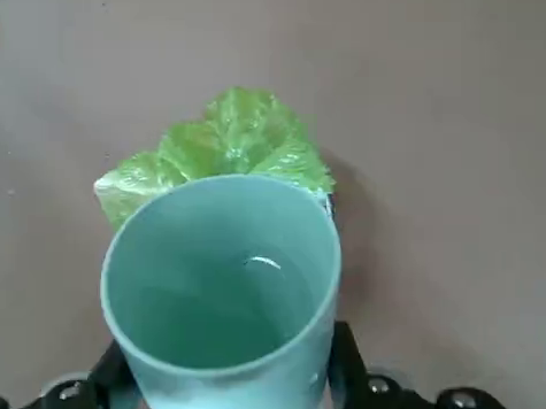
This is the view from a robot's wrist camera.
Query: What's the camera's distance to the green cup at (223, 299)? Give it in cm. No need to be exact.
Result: 18
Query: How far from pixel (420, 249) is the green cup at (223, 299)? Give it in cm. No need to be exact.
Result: 16
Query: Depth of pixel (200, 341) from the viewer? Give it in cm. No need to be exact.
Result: 18
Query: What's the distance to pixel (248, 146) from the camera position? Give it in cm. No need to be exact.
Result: 29
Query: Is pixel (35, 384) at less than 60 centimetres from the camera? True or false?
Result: True
